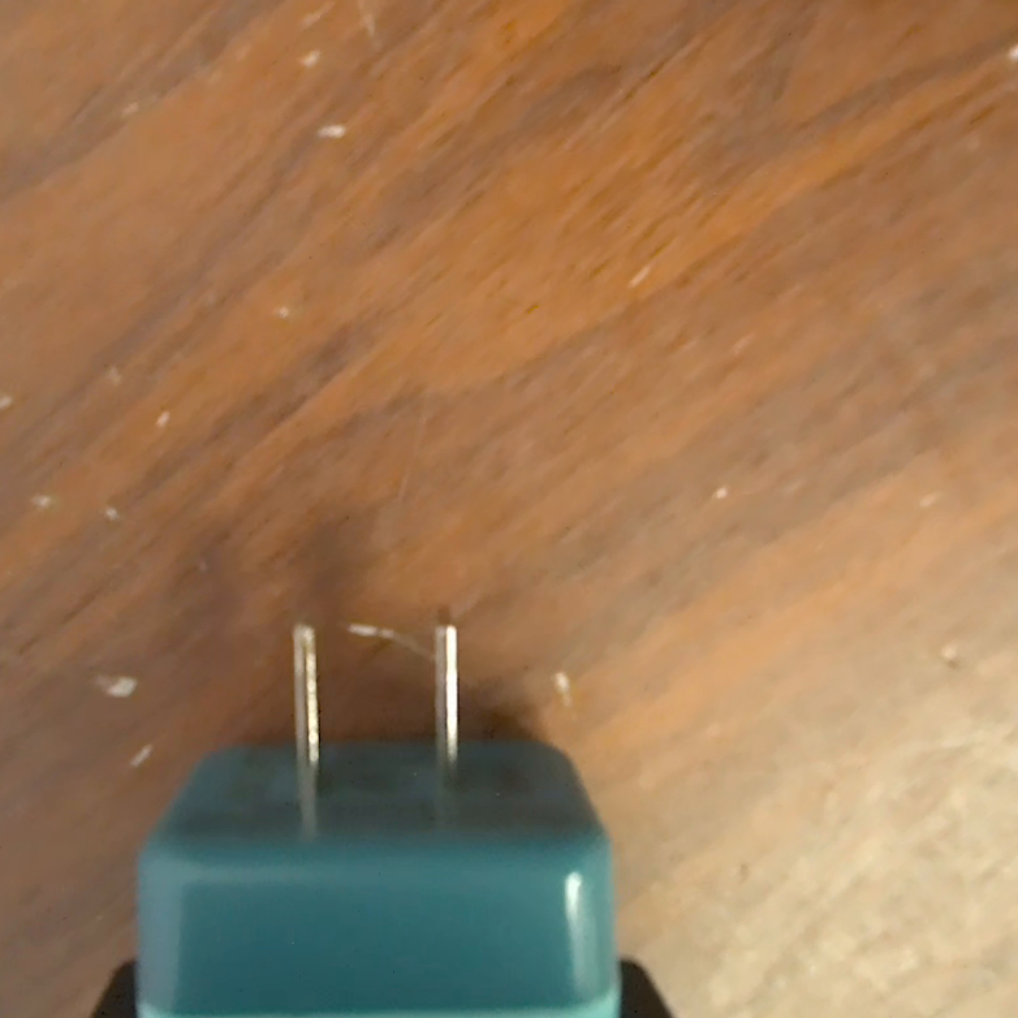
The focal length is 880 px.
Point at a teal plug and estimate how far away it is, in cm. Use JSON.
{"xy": [380, 944], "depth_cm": 6.8}
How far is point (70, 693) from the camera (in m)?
0.093
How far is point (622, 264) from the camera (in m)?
0.088
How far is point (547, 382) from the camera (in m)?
0.089
